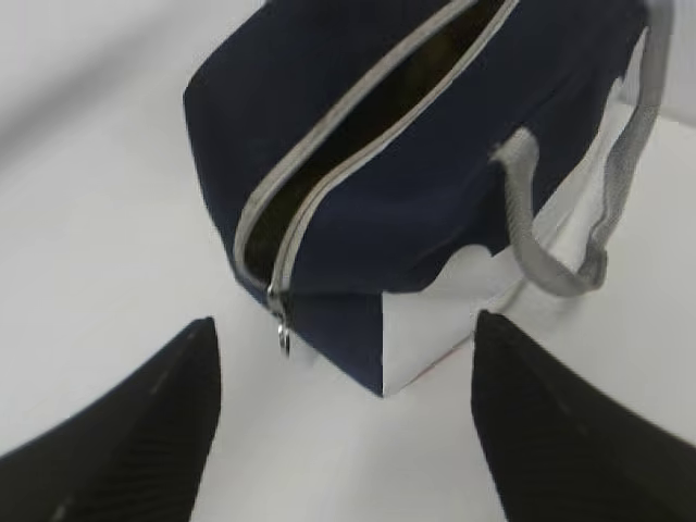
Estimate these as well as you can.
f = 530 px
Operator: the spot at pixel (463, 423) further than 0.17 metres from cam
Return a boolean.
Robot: True
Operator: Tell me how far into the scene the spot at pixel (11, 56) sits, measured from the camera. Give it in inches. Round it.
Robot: 22 inches
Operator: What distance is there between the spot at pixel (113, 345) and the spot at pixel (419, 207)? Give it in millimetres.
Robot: 280 millimetres
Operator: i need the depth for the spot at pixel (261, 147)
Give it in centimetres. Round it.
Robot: 19 centimetres
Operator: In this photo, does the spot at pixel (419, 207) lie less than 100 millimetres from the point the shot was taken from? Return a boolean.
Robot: False
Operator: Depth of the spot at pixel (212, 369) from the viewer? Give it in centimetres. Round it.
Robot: 11 centimetres
